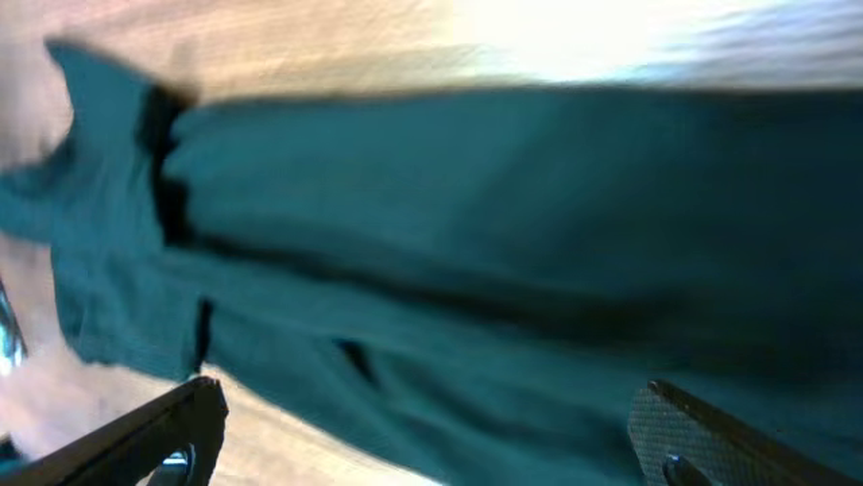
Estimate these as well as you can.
Operator: From the wrist camera view, is the fabric at (513, 203) on the gripper's left side? (Y/N)
Robot: N.
Operator: Guess how far the fabric at (513, 203) is from the lens. I need it in centimetres. Round it. Say it as you would aloud.
Robot: Seventeen centimetres.
